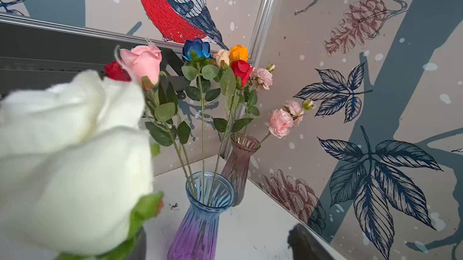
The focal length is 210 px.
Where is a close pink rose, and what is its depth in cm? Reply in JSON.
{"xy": [142, 59], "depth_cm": 28.3}
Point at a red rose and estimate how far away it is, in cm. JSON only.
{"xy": [242, 68], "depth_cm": 45.1}
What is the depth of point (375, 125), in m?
0.579
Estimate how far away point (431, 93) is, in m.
0.495
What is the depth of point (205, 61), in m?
0.458
